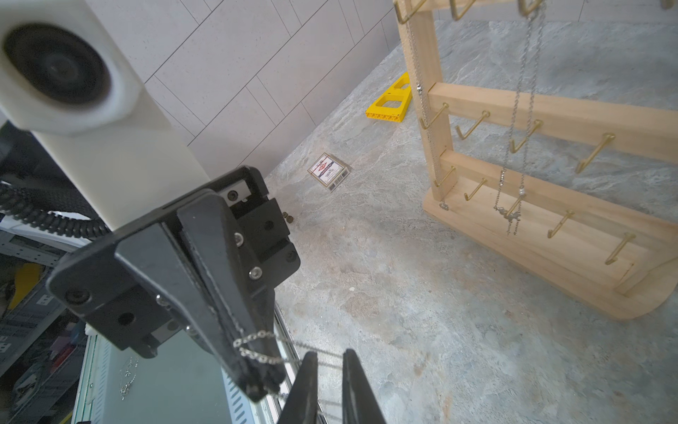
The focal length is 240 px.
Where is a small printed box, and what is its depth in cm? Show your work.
Location: (330, 171)
Opposite edges: (319, 181), (339, 160)
Apparent size = sqrt((339 - 319)^2 + (181 - 160)^2) = 29 px
Physical size ≈ 6.3 cm
Distance from the camera = focal length * physical size / apparent size = 240 * 6.3 / 29 = 52.1 cm
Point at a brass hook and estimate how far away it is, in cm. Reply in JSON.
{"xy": [486, 112], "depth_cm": 21.0}
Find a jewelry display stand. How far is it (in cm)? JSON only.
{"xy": [601, 249], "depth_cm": 25.7}
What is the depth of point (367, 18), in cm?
65.9
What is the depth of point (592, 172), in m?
0.304
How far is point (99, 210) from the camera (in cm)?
10.9
